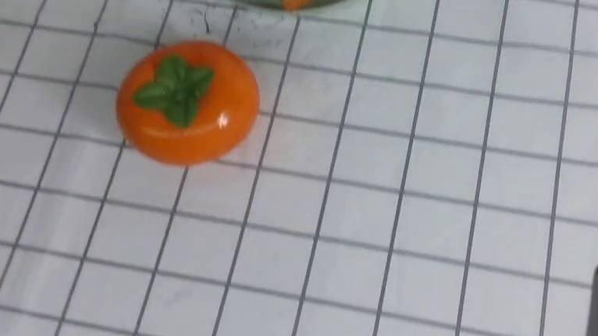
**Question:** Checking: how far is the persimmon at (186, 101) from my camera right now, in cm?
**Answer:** 43.4 centimeters, roughly.

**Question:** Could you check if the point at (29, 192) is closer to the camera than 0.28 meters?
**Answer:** nope

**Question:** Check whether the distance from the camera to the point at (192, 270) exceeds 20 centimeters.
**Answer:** yep

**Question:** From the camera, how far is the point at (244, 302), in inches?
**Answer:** 17.6 inches from the camera.

